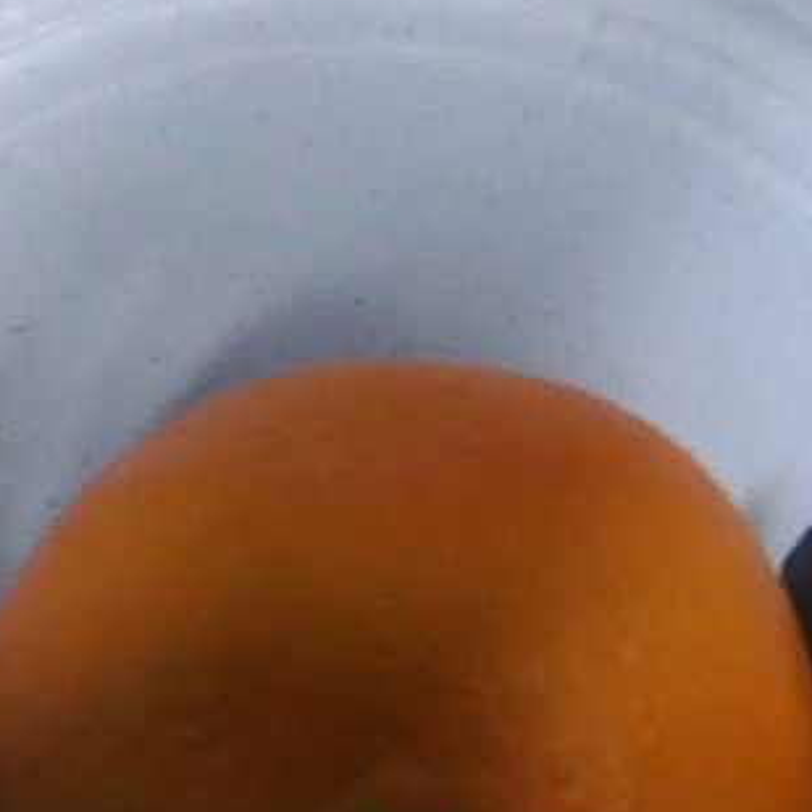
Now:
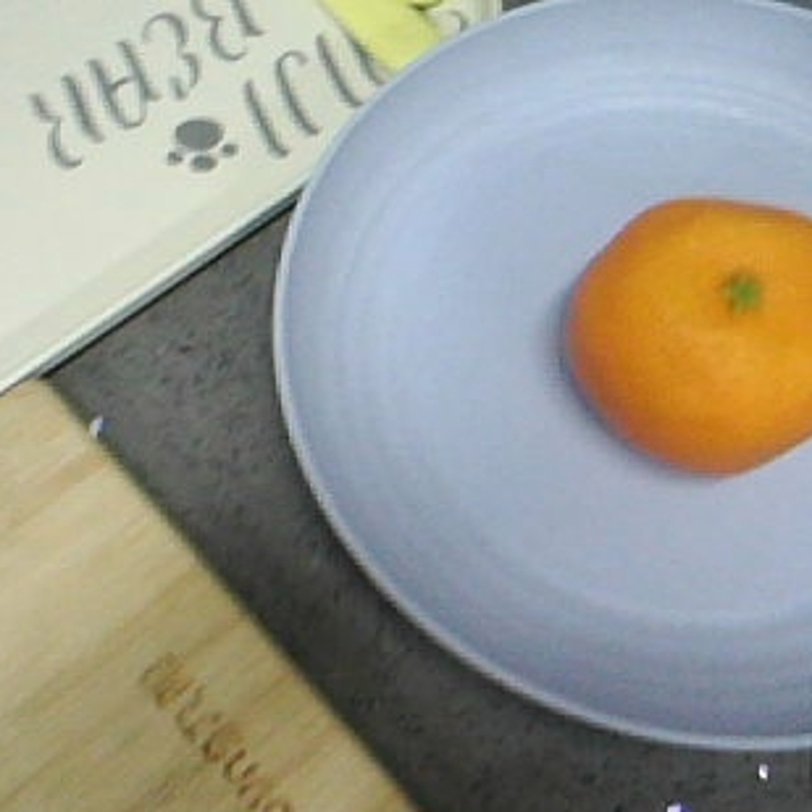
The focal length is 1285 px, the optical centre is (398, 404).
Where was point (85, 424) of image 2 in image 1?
out of view
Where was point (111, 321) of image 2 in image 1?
out of view
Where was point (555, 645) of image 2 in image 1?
out of view
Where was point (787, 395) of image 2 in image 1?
out of view
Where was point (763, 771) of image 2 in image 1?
out of view
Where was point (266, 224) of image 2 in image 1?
out of view
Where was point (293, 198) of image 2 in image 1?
out of view
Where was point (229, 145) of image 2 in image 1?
out of view
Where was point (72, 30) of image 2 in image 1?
out of view
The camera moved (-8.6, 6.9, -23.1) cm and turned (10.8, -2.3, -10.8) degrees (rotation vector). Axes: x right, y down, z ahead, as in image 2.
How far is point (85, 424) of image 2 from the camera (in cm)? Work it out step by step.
In image 1: out of view, so can't triangulate
Depth ≈ 35.1 cm
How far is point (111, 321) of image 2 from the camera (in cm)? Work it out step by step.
In image 1: out of view, so can't triangulate
Depth ≈ 35.3 cm
